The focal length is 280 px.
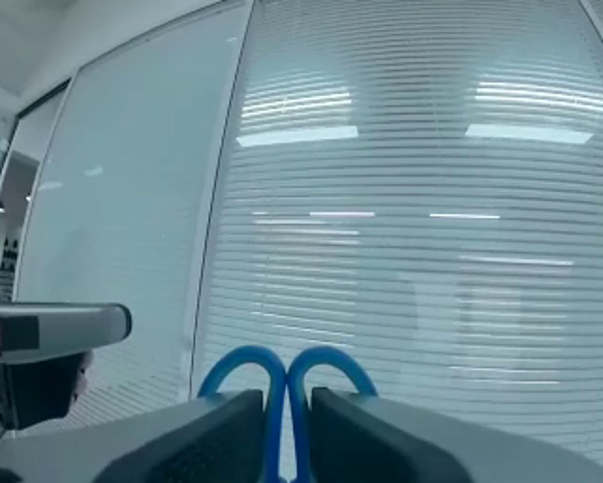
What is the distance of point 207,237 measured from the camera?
2.274ft

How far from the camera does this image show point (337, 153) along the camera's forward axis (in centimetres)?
65.4

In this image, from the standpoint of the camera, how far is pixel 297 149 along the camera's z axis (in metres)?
0.685

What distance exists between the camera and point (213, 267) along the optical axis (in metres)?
0.683

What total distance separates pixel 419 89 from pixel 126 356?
3.493 ft

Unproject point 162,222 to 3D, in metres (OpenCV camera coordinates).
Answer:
(-0.392, -0.055, 0.748)

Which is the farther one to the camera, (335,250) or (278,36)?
(278,36)

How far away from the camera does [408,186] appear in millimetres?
592

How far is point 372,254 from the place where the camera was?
588 millimetres

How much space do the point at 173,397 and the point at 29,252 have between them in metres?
1.011

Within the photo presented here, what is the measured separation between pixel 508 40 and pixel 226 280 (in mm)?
967

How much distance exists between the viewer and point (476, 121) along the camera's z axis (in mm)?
570

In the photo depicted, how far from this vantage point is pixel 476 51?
597mm

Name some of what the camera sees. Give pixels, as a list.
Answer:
- scissors (284, 455)

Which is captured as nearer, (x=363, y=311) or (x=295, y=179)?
(x=363, y=311)

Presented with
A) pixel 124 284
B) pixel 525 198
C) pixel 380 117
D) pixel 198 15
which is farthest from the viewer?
pixel 198 15

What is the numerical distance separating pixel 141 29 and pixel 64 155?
2.174 feet

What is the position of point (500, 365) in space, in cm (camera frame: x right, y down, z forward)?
(39.1, 23.7, 46.8)
